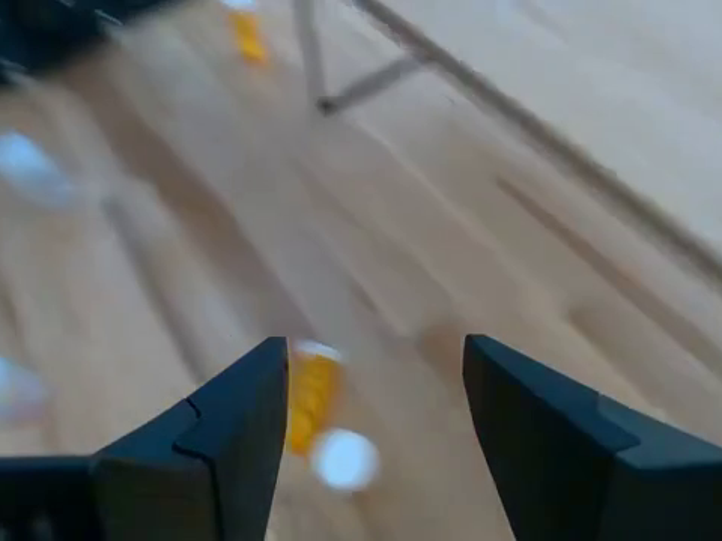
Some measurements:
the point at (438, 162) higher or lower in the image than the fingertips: higher
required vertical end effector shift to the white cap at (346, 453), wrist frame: 10.9 cm down
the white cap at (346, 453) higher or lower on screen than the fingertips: lower
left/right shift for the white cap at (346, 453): 0.7 cm to the left
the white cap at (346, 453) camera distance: 23.6 cm
